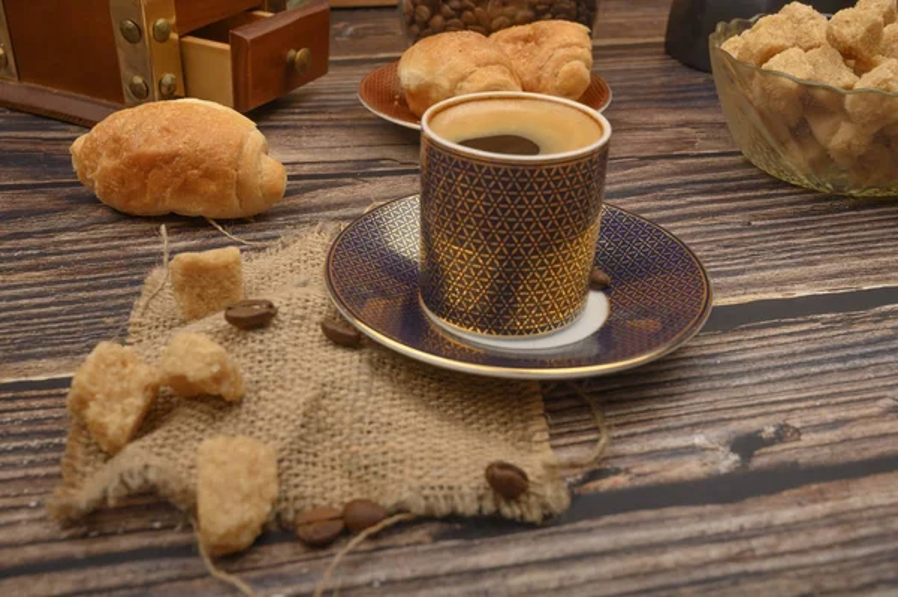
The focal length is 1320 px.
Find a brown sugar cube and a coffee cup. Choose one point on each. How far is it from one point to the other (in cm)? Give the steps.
Brown sugar cube: pixel (234, 491), depth ≈ 34.7 cm
Coffee cup: pixel (511, 211), depth ≈ 38.6 cm
Gap across the image ≈ 10.7 cm
Depth gap = 38.6 − 34.7 = 3.9 cm
Distance = √(gap across the image² + depth gap²) = √(10.7² + 3.9²) = 11.4 cm
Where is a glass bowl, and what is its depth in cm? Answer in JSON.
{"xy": [807, 124], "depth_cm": 52.8}
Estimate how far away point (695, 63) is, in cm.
71.0
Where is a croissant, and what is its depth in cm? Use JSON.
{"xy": [180, 162], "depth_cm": 48.8}
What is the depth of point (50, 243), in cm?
48.8
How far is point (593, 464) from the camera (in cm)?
37.9
